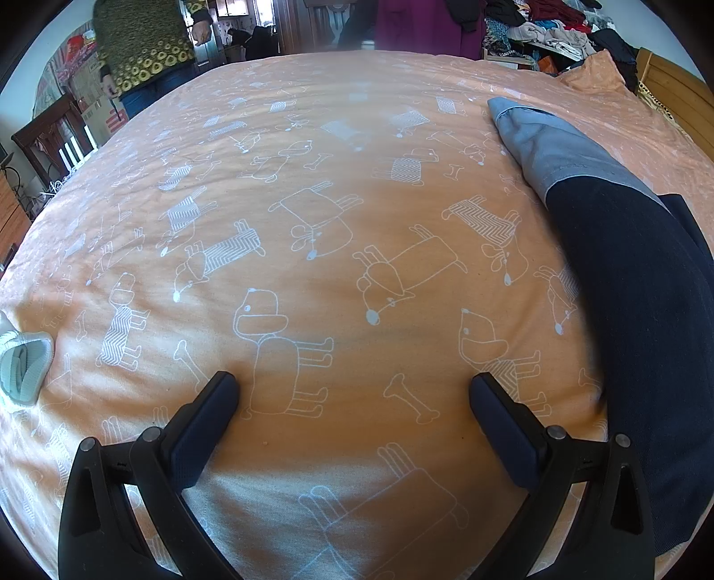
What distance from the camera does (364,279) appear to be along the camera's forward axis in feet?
0.382

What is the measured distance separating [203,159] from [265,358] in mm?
207

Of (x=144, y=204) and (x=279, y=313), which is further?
(x=144, y=204)

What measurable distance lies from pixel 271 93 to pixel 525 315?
0.425 m

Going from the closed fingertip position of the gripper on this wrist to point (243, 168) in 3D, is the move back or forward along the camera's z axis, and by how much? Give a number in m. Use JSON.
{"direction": "forward", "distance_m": 0.048}

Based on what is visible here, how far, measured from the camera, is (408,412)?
0.086m

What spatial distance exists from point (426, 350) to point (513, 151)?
20.0 centimetres

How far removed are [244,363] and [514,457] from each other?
98mm

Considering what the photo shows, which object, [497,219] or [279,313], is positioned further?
[497,219]

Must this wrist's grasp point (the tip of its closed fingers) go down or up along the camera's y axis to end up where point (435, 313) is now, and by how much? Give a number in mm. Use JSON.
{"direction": "up", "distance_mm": 28}

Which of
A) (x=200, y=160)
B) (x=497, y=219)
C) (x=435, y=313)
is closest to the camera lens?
(x=435, y=313)

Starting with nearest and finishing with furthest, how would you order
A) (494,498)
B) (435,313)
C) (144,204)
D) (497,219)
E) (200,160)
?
(494,498) < (435,313) < (497,219) < (144,204) < (200,160)

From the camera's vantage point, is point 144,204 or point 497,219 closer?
point 497,219

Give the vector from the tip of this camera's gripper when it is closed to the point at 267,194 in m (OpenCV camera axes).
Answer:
(-0.053, -0.098, 0.025)

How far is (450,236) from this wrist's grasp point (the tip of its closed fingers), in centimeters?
8.1

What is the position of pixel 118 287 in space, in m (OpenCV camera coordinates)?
(-0.144, -0.006, 0.122)

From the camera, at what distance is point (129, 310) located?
4.40 inches

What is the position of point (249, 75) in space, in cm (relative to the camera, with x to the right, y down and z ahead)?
(-25.0, -52.4, 45.6)

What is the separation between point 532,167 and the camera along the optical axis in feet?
0.502

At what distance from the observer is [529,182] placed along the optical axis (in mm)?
160

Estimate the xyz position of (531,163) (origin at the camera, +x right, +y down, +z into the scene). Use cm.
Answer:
(13.0, -9.9, 15.4)

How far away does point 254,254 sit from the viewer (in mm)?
127

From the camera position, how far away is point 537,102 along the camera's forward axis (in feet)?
1.026

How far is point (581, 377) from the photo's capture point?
0.089 metres

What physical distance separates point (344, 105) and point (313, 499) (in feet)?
1.044

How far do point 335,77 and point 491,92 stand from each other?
258 millimetres

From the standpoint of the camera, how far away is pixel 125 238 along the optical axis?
147 millimetres
